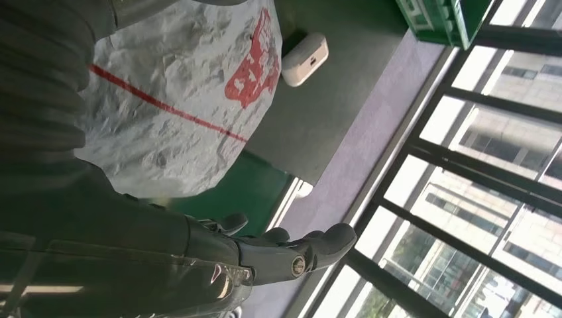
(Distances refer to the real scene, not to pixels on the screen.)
The distance of point x=474, y=126 from point x=561, y=173 is about 0.7 m.
As far as I can tell, point x=538, y=194 is 2.3 m from the camera.
A string stretched from point x=510, y=293 to point x=538, y=194 would measure 0.8 m.
As for point x=474, y=126 and point x=510, y=293, the farther away is point x=474, y=126.
Point x=527, y=118 sits 2.4 m from the camera.
Checking point x=435, y=172 against point x=515, y=305, the one with less depth is point x=515, y=305.
